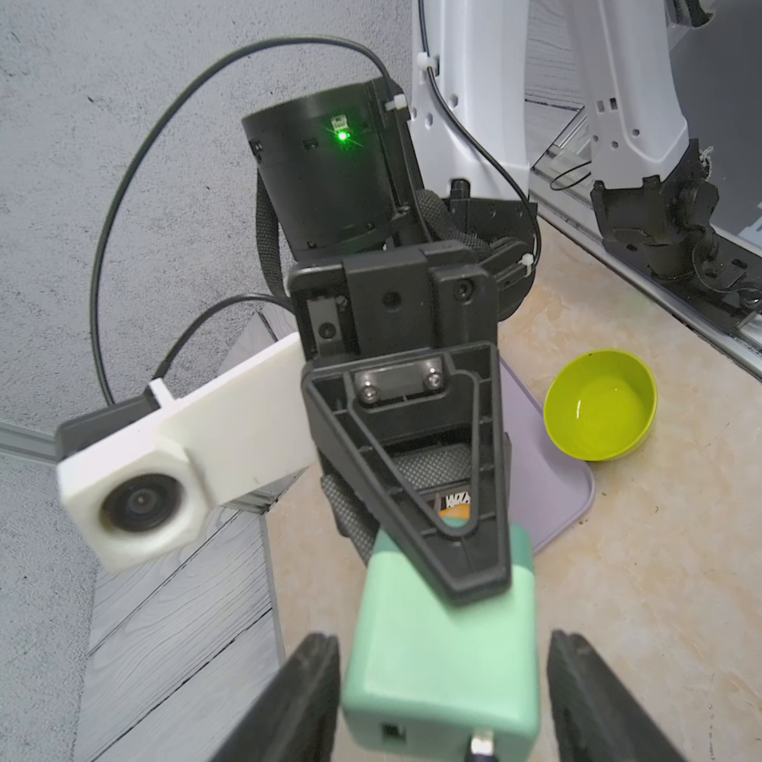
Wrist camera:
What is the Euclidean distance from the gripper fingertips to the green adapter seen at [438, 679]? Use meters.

0.011 m

